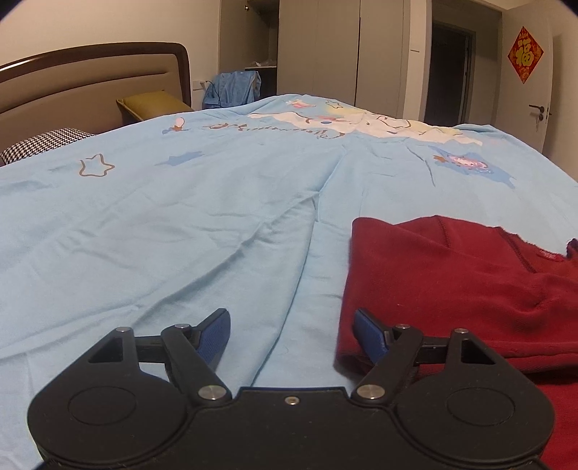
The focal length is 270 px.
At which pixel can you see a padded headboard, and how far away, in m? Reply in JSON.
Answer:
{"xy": [90, 80], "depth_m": 0.928}

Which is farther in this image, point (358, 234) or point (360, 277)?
point (358, 234)

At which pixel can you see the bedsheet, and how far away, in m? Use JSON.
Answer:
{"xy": [181, 224], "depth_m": 0.248}

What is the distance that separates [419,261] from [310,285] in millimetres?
87

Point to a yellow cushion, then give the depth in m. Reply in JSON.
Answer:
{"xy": [155, 103], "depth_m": 1.275}

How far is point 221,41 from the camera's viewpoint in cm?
206.1

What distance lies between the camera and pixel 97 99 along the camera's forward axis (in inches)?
39.85

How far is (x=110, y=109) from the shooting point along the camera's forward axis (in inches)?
43.77

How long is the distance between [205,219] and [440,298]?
0.22 meters

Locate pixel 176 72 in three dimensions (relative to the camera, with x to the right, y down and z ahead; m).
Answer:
(-0.844, -1.269, 1.501)

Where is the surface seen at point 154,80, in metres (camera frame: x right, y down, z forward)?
(-0.917, -1.111, 1.352)

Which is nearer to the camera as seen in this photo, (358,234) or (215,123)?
(358,234)

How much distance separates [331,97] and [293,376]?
2764mm

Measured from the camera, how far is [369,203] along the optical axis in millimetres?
325

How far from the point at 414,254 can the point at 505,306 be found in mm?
87

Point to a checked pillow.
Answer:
[40, 145]

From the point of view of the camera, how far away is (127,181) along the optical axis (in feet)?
1.20

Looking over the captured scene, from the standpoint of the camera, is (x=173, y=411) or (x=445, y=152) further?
(x=445, y=152)

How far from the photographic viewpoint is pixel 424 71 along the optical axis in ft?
6.43

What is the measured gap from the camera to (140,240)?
0.23 m

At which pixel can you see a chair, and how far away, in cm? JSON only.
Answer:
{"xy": [235, 89], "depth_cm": 212.9}

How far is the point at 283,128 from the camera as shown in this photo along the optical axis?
78.2cm
